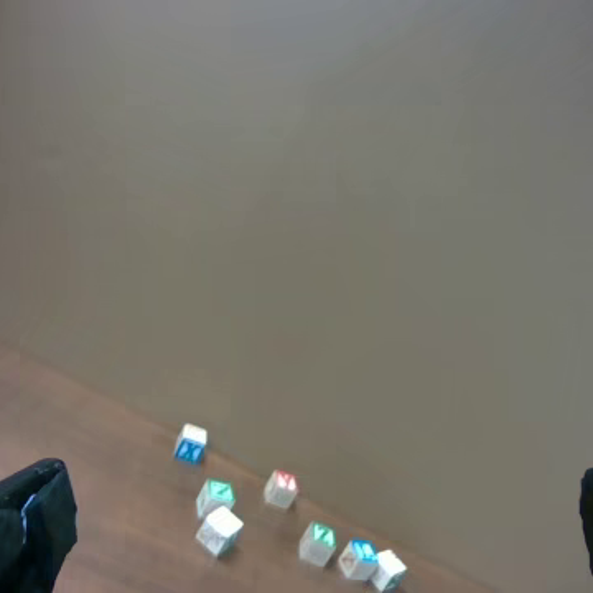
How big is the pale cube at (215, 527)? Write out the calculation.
Physical size ~ 3.9 cm
Edges: (205, 517), (233, 545)
Size in pixels = sqrt((233 - 205)**2 + (545 - 517)**2) = 40 px
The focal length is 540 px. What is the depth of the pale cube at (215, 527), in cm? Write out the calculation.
Depth = focal length * physical size / size in pixels = 540 * 3.9 / 40 = 52.6 cm
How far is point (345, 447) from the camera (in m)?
0.69
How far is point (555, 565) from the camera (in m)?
0.73
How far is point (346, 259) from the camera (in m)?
0.64
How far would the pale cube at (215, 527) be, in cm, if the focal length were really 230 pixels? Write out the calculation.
Depth = focal length * physical size / size in pixels = 230 * 3.9 / 40 = 22.4 cm
